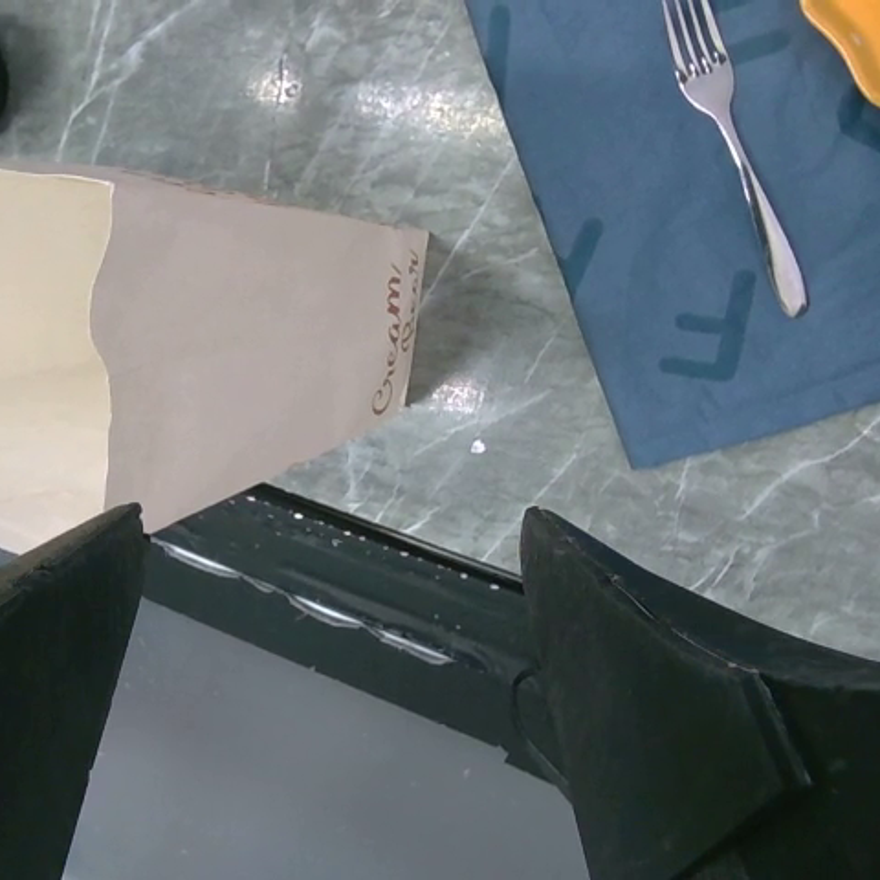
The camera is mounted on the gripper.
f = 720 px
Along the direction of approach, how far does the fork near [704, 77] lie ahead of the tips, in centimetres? 27.7cm
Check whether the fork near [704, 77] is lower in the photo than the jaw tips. No
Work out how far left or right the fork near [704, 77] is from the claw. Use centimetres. Right 17.4cm
